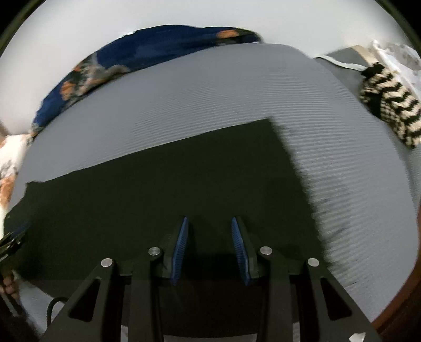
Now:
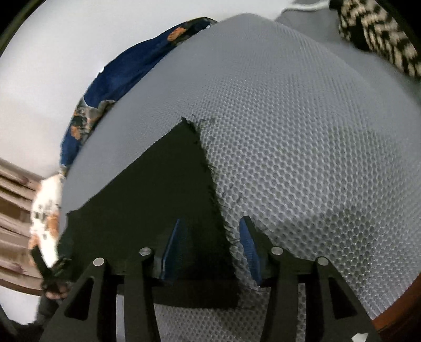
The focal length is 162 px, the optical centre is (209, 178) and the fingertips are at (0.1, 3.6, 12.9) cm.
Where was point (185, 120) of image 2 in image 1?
[268, 120]
